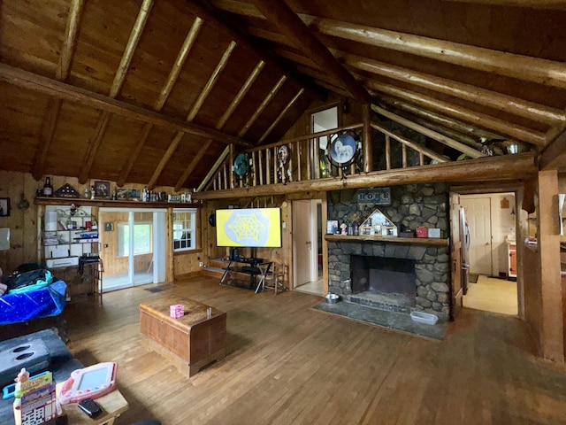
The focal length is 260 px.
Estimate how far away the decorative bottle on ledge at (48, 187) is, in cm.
489.5
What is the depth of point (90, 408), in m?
1.600
